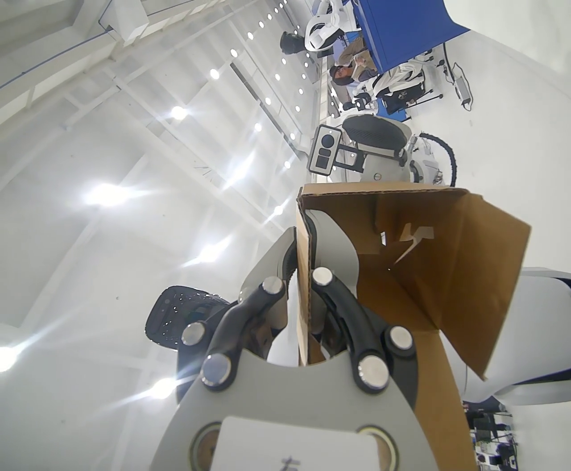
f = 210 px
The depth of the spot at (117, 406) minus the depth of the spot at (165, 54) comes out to -0.99m.
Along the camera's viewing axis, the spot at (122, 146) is 3.59m out.
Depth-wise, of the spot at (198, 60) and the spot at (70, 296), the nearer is the spot at (70, 296).
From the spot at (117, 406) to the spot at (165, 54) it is 6.56m.
